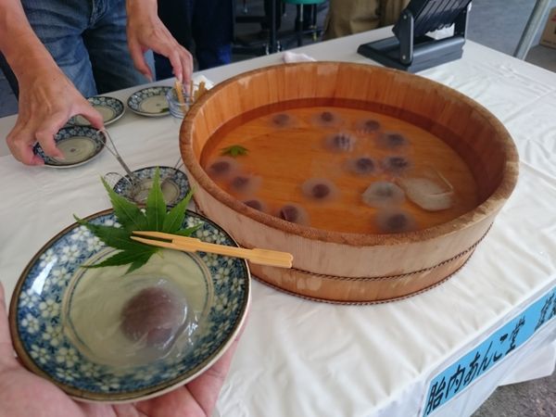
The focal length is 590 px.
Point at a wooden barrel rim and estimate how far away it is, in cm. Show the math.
Pixel: (349, 236)
Edge pixels: (183, 156), (513, 183)
Span in the image = sqrt((513 - 183)^2 + (183 - 156)^2) = 331 px
True span ≈ 46.7 cm
Depth = focal length * true span / span in the image = 590 * 46.7 / 331 = 83.2 cm
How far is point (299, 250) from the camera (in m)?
0.810
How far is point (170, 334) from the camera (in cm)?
72.3
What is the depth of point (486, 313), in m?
0.883
